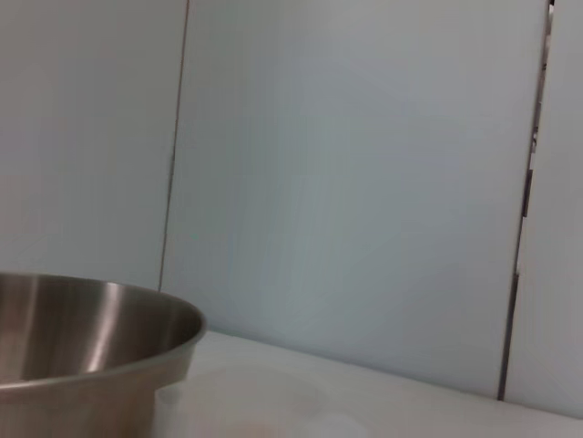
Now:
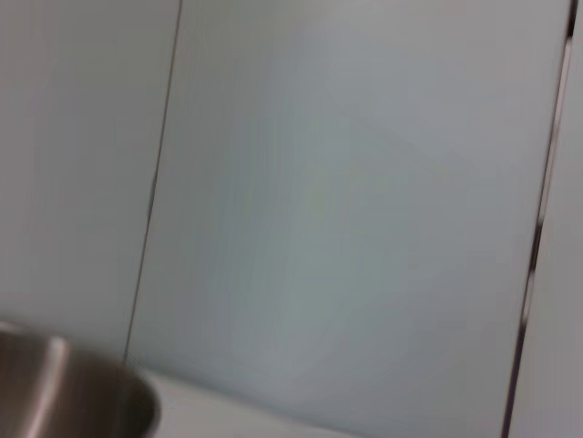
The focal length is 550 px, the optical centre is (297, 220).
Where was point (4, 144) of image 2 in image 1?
[30, 114]
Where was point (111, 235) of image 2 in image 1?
[139, 192]
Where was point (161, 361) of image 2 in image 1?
[195, 302]
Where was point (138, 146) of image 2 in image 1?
[156, 107]
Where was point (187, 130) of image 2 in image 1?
[201, 88]
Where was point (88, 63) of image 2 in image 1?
[102, 31]
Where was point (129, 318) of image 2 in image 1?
[162, 267]
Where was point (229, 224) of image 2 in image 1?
[247, 174]
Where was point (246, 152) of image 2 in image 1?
[258, 105]
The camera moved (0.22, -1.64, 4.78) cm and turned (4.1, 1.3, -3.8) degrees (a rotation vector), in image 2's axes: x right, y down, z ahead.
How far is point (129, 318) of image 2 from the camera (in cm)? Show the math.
Same point in image 1: (162, 267)
Lens distortion: small
With the camera's turn undone = (162, 267) rotated by (-4.1, -1.3, 3.8) degrees = (143, 298)
Shift in y = 298 - 318 = -20 px
Pixels from centre = 298 - 220 = 78 px
Depth = (focal length · move down - pixels from centre · move ahead) / shift = (550 · (-1.64) - 78 · 4.78) / (-20) = (-902 - 372.84) / (-20) = -1274.84 / (-20) = 63.7 cm
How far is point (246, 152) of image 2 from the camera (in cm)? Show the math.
Same point in image 1: (258, 105)
Lens distortion: small
With the camera's turn undone = (258, 105) rotated by (-4.1, -1.3, 3.8) degrees = (252, 143)
Shift in y = 143 - 152 = -9 px, too small to triangulate
Depth ≈ 59.0 cm
